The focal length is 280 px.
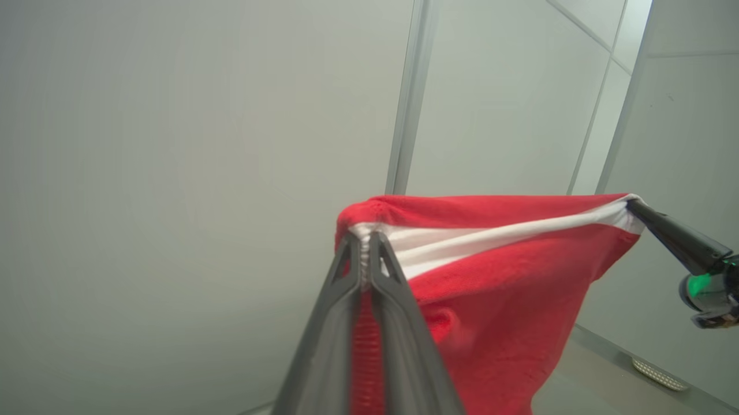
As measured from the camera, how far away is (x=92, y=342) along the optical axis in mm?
445

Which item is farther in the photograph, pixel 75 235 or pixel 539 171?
pixel 539 171

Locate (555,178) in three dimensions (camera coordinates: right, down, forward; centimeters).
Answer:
(78.8, -9.2, 119.7)

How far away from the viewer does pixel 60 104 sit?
355 mm

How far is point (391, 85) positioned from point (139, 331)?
68.1cm

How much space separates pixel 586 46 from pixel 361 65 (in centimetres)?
101.7

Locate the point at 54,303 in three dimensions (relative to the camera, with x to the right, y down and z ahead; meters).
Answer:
(-0.477, 0.156, 0.404)

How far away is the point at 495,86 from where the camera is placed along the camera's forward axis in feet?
2.702

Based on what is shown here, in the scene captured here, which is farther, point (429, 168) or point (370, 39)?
point (429, 168)

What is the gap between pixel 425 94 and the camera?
697mm

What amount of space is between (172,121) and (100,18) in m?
0.153

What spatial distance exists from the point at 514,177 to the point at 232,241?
36.15 inches

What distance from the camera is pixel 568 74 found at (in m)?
1.031

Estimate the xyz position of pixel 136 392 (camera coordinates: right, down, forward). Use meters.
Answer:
(-0.430, 0.356, 0.502)

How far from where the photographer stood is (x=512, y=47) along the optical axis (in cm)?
81.9

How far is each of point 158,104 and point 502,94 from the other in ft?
2.808

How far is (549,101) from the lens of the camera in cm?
100.9

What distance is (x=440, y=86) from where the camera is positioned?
2.342 ft

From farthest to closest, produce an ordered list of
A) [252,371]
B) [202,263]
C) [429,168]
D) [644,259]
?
1. [644,259]
2. [429,168]
3. [252,371]
4. [202,263]

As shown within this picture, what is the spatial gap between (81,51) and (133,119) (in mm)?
101

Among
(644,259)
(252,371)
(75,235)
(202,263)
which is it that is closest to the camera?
(75,235)

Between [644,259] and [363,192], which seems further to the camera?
[644,259]

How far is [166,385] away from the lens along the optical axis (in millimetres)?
530
